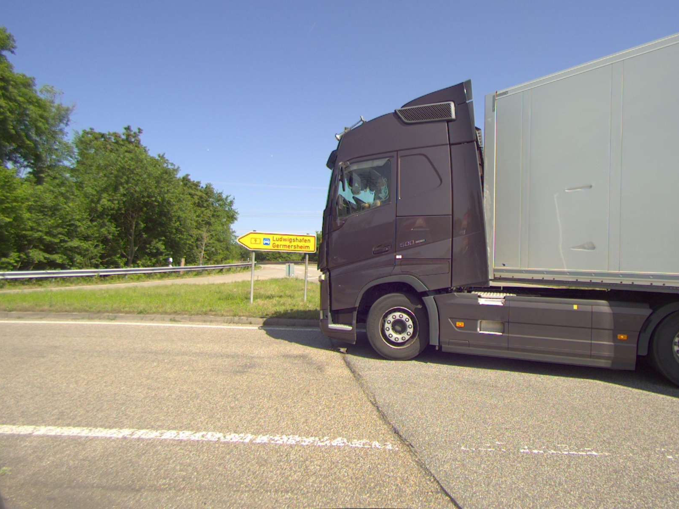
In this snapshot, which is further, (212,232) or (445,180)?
(212,232)

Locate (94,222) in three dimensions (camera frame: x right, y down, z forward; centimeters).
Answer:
(-1809, -227, 3245)

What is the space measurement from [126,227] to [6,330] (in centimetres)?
2836

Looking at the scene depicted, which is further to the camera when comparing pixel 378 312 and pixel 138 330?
pixel 138 330

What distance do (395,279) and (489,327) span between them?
148cm

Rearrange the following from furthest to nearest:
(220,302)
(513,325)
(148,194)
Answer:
(148,194), (220,302), (513,325)

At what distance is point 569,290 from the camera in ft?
23.2

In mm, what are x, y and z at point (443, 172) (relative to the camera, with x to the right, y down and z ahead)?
(1526, -1145, 5998)

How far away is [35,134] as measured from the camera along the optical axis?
42.5 meters

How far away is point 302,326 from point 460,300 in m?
3.84

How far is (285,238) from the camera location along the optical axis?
12.4 m

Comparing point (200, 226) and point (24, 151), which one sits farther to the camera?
point (200, 226)

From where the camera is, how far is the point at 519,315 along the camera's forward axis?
560 cm

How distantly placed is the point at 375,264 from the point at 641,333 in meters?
3.60

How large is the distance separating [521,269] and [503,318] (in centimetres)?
91

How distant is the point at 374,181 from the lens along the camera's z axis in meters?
7.98

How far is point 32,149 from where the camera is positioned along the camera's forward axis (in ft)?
124

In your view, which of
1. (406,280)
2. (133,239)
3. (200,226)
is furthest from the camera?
(200,226)

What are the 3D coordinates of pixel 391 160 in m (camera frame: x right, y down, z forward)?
(0.80, -1.38, 6.34)

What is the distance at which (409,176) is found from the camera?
6.25m

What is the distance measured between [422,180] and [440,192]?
322 millimetres

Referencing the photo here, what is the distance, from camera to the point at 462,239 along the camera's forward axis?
19.2ft

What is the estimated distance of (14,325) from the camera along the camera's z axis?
27.6 feet
